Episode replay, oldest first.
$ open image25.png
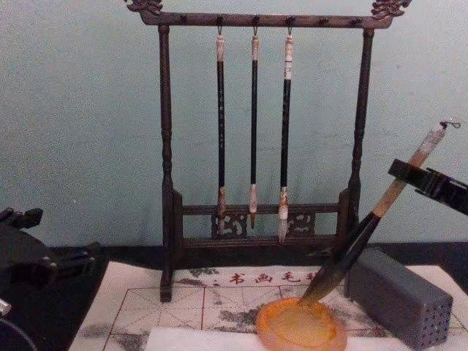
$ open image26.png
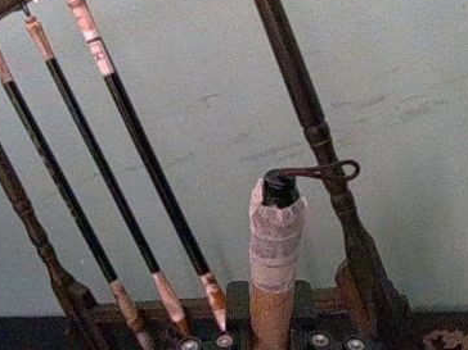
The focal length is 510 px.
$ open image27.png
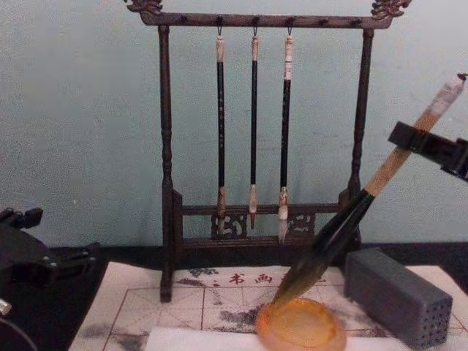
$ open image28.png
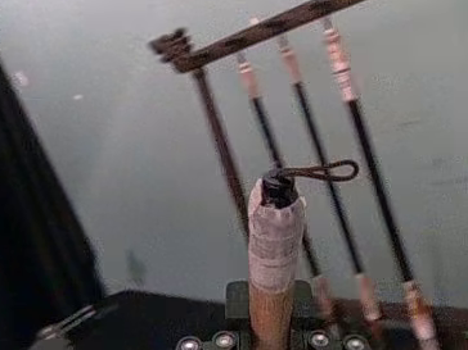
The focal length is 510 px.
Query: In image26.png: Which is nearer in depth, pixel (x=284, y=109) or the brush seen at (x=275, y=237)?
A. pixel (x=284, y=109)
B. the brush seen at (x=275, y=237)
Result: B
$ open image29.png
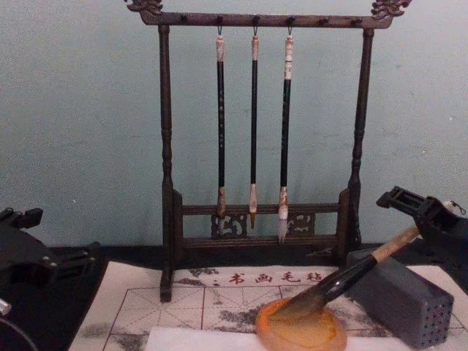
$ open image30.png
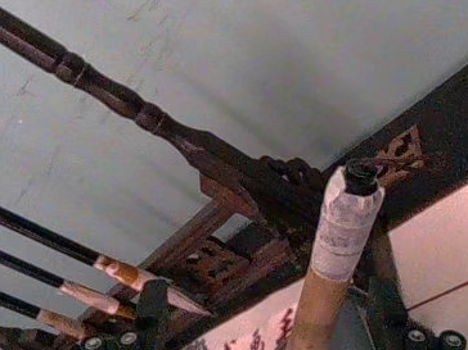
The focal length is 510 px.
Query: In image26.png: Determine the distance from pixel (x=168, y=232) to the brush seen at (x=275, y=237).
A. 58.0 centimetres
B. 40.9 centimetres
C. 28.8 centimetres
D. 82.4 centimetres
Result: B
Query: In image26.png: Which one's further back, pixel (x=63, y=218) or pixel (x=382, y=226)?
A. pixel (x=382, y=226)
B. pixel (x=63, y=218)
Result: B
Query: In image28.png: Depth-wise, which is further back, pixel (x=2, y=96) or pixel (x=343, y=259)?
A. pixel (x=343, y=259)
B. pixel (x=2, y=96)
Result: B
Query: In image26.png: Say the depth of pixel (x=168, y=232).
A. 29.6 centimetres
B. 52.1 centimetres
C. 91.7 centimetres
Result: B
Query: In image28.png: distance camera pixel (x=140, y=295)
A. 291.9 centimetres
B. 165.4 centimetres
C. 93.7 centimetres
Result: C
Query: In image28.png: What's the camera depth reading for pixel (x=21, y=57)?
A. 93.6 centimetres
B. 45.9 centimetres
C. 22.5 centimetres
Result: A
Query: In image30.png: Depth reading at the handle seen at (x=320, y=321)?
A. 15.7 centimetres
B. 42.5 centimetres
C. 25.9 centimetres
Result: A
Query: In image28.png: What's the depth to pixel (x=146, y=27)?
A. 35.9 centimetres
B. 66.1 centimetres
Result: B
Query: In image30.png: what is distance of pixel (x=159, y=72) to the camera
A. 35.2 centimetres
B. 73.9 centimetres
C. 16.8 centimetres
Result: A
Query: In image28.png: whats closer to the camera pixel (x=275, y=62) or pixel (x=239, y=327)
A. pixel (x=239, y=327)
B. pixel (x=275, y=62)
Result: A
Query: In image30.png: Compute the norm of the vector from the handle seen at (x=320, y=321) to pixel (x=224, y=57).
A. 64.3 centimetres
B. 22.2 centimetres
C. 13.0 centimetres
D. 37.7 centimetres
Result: B
